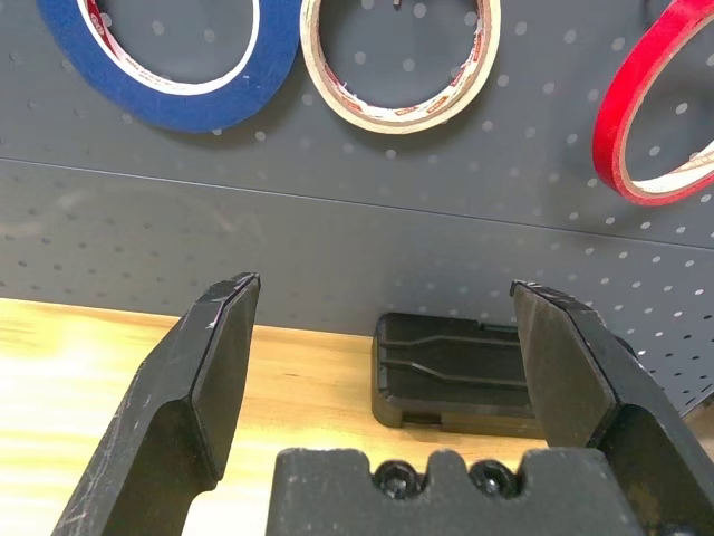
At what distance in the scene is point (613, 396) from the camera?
0.08 meters

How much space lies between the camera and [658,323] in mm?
342

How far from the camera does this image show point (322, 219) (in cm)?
28.4

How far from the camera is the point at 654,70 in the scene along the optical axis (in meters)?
0.16

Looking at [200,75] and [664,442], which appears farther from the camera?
[200,75]

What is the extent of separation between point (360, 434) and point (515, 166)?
7.74 inches

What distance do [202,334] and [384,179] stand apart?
0.19 m

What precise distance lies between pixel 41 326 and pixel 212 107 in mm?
228

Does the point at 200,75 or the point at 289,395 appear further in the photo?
the point at 289,395

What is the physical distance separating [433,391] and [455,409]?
0.059 ft

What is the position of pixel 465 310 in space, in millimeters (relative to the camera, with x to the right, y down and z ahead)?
(91, 34, 336)

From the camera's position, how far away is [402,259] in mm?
304

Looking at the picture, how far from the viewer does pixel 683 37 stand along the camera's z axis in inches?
6.02

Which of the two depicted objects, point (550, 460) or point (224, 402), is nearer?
point (550, 460)

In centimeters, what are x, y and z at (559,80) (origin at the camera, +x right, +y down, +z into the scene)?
(11.0, -9.5, 22.5)

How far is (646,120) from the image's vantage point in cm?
23.7

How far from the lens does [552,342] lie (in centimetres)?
10.0

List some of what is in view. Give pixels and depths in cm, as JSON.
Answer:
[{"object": "flat black block", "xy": [457, 374], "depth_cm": 30.5}]
